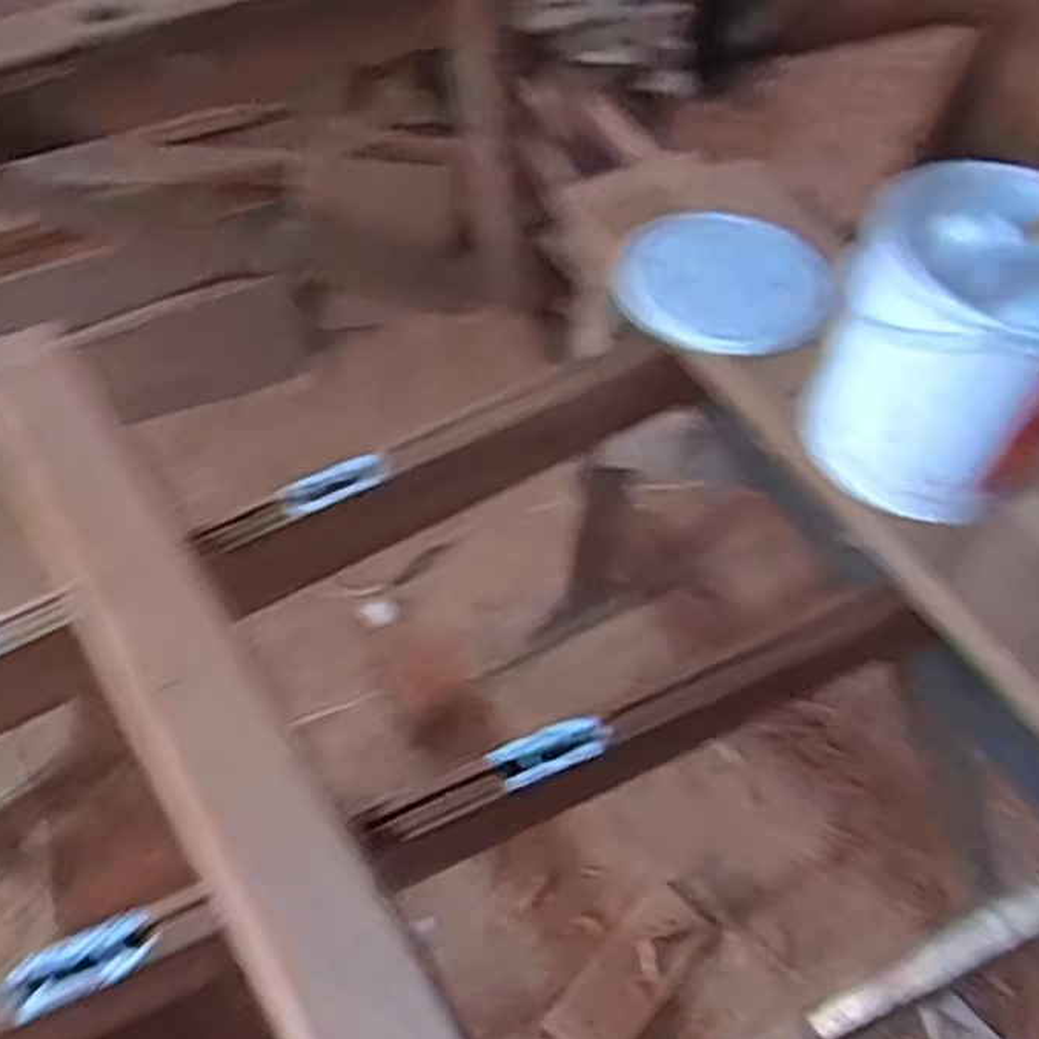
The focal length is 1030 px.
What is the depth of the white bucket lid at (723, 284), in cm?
89.3
